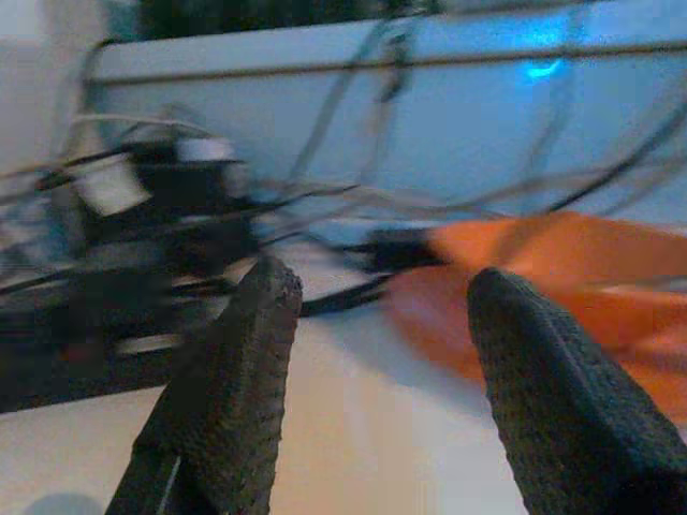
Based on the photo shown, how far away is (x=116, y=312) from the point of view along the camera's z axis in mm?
240

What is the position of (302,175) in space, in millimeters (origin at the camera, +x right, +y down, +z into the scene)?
(-47, -90, 467)

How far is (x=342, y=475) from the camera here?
186 millimetres

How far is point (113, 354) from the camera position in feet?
0.791

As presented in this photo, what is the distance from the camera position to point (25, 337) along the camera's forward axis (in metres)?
0.232

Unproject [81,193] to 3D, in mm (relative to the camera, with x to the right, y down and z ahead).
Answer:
(-228, -56, 372)

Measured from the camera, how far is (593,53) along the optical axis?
0.353 metres

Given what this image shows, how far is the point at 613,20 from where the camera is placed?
0.341 meters

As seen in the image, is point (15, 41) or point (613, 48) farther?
point (15, 41)

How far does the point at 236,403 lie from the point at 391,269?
0.341m

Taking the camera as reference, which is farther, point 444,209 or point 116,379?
point 444,209

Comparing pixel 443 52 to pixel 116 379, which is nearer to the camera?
pixel 116 379

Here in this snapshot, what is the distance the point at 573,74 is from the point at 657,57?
60 mm

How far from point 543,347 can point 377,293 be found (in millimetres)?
279

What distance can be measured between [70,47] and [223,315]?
56.3cm

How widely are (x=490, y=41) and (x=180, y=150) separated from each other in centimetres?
29.8

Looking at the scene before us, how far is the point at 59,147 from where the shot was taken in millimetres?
476

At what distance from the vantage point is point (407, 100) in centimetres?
41.1

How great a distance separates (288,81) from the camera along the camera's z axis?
17.40 inches

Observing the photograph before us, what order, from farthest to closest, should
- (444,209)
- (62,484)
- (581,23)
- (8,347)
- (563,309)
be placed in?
(444,209) → (581,23) → (8,347) → (62,484) → (563,309)

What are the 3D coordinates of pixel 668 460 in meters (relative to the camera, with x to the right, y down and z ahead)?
(0.039, 0.025, 0.053)

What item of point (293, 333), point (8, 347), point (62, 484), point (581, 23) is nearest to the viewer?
point (293, 333)

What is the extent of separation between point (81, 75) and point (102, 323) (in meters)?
0.398
